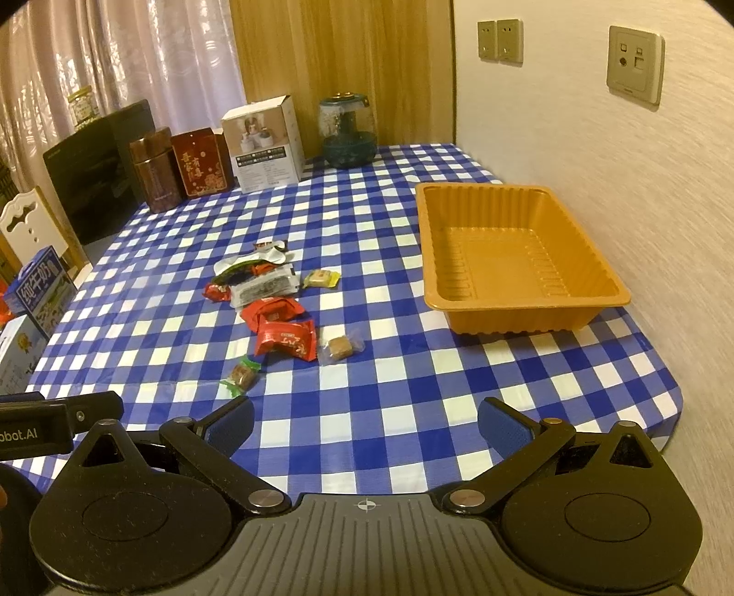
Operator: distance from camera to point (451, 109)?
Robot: 74.4 cm
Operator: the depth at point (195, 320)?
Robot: 41.2 cm
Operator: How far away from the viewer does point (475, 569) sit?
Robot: 4.0 cm
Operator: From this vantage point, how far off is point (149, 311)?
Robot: 43.3 cm
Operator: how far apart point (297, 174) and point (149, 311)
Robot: 42.7 cm
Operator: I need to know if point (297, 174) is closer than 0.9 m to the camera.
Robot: Yes
